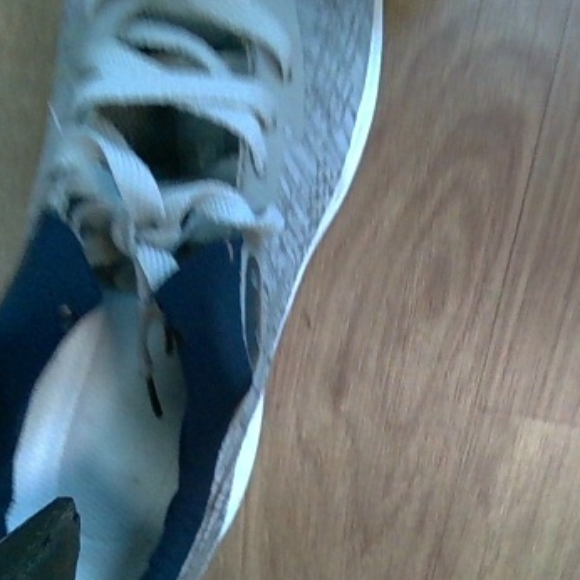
- in the cam frame, jaws up or down toward the navy-lined sneaker located at <186, 215>
Tell me briefly.
- Go up.
- sideways offset the navy-lined sneaker located at <186, 215> vs gripper
Measure in millimetres. Tell me briefly.
- 32 mm left or so.
- How much more forward travel do the fingers need to be level with the navy-lined sneaker located at <186, 215> (millimetres)? Tell me briefly.
- Around 62 mm forward.
